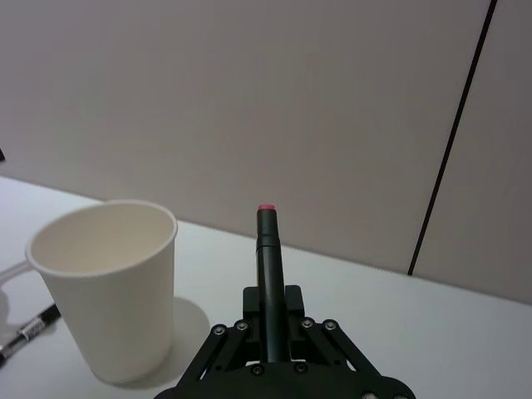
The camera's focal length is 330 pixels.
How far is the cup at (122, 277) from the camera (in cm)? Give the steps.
True size ≈ 13.1 cm
Edges: (84, 209), (166, 354)
Size in the image = √((166 - 84)² + (354 - 209)²) = 167 px
Depth = focal length · true size / size in the image = 330 · 13.1 / 167 = 25.9 cm
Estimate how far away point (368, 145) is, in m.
0.314
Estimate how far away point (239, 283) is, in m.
0.349
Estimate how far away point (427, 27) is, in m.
0.256
